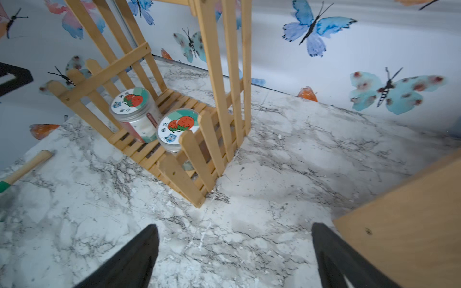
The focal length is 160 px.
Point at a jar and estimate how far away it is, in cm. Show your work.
Pixel: (135, 110)
Edge pixels: (124, 127), (154, 102)
Span in pixels = √((154 - 124)² + (127 - 102)²) = 39 px
Actual span ≈ 7.8 cm
Depth = focal length × actual span / span in pixels = 160 × 7.8 / 39 = 32.0 cm
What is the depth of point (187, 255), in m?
0.27
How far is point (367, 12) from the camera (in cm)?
29.7
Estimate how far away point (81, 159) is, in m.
0.40
